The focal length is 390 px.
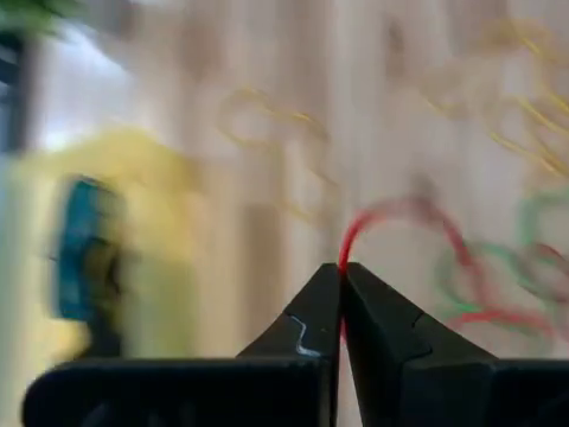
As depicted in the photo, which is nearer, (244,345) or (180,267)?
(244,345)

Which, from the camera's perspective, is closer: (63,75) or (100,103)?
(100,103)

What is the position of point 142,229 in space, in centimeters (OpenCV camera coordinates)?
(-13.5, 1.5, 37.8)

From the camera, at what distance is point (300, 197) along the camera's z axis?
0.309m

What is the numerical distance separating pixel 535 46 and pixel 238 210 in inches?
9.90

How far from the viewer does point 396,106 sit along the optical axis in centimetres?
28.5

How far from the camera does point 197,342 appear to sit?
333 millimetres

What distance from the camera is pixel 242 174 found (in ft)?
1.110

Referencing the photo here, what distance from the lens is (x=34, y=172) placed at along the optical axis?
1.346 feet

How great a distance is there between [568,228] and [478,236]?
5.2 centimetres

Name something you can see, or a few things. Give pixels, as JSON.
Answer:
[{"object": "thin red rubber band", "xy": [351, 237]}]

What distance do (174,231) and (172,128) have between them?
10.9cm

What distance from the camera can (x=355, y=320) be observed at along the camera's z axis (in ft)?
0.282

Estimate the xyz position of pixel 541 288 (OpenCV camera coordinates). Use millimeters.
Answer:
(159, 47, 225)

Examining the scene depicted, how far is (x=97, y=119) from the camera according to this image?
0.435 m

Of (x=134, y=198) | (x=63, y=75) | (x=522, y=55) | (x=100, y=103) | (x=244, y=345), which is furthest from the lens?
(x=63, y=75)

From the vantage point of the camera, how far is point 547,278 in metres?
0.224

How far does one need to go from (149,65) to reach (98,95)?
2.94 inches
